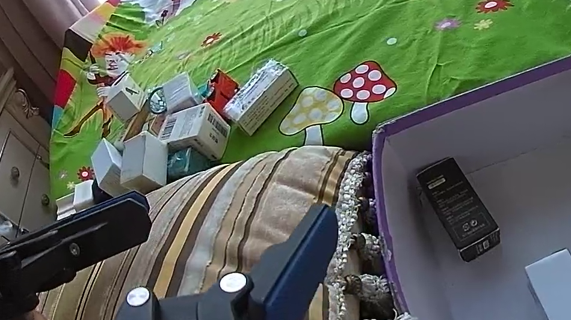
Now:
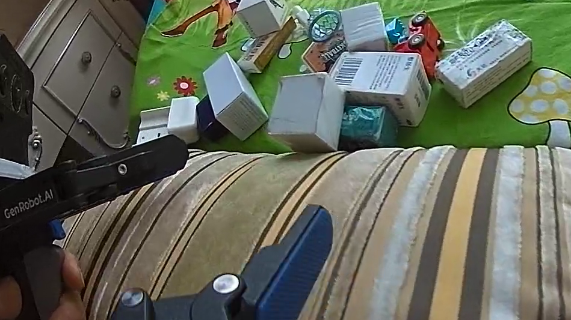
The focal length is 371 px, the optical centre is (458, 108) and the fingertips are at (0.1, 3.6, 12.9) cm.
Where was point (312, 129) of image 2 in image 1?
[140, 173]
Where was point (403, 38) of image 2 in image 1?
[207, 94]
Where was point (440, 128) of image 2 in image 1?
[234, 155]
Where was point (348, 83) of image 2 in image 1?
[168, 137]
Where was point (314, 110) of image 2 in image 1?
[140, 160]
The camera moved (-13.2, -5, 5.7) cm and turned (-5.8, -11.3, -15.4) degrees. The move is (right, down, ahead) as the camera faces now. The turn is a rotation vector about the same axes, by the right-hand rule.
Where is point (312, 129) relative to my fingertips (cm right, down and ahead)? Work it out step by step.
Same point in image 1: (140, 173)
Lens distortion: too large to triangulate
Depth ≈ 21.6 cm
Right of the camera ≈ -9.0 cm
Down from the camera ≈ 1.3 cm
Offset = (right, down, depth) - fingertips = (-9.0, 1.3, 21.6) - (0.1, 3.6, 12.9) = (-9.1, -2.3, 8.7) cm
Would the fingertips close on that exact spot? no
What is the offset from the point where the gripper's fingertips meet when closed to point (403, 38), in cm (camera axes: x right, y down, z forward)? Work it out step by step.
Same point in image 1: (207, 94)
Lens distortion: too large to triangulate
Depth ≈ 29.8 cm
Right of the camera = (x - centre x) * depth / focal length = (403 - 458) * 29.8 / 371 = -4.4 cm
Down from the camera = (y - centre y) * depth / focal length = (38 - 108) * 29.8 / 371 = -5.6 cm
Offset = (right, down, depth) - fingertips = (-4.4, -5.6, 29.8) - (0.1, 3.6, 12.9) = (-4.5, -9.2, 16.9) cm
Would the fingertips close on that exact spot? no
